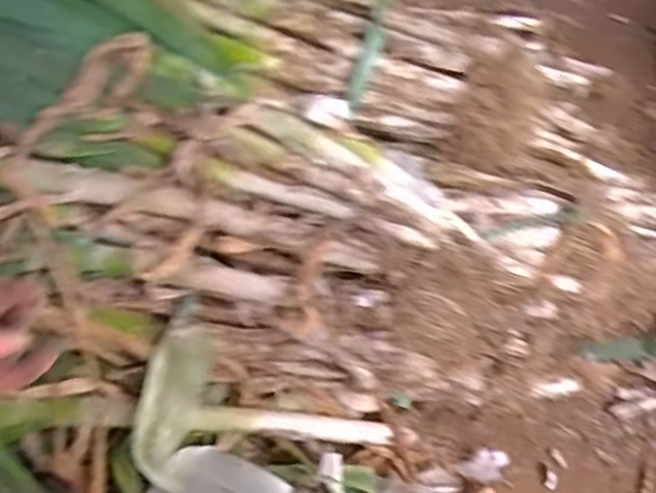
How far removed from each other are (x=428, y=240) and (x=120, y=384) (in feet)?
1.194

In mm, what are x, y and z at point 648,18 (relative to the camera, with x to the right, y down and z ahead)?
(518, -369, 1067)

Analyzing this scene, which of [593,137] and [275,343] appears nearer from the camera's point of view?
[275,343]

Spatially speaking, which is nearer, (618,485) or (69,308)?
(69,308)

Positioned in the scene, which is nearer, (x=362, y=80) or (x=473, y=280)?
(x=473, y=280)

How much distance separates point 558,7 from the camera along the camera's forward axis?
111.0cm

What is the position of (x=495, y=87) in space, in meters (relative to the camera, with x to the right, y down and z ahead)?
(0.185, -0.175, 0.734)

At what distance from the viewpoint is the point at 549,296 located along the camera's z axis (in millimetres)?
701

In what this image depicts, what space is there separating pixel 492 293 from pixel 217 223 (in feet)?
0.953

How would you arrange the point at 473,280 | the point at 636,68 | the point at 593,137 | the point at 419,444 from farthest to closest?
the point at 636,68
the point at 593,137
the point at 419,444
the point at 473,280

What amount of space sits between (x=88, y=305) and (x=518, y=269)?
445 mm

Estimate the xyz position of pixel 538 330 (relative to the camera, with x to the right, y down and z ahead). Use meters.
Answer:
(0.234, 0.093, 0.727)

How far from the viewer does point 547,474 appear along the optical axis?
741 millimetres

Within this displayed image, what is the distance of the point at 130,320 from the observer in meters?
0.685

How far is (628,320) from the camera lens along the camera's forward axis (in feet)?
2.651

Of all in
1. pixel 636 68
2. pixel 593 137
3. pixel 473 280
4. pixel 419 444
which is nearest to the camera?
pixel 473 280

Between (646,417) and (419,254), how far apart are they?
38.0cm

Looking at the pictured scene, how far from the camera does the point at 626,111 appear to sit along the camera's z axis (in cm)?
98.4

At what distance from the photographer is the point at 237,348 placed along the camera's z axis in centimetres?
68.9

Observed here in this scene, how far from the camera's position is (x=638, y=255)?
0.787 m

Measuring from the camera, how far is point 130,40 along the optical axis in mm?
723

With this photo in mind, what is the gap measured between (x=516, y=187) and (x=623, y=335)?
0.228 m

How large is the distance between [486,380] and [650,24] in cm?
70.2
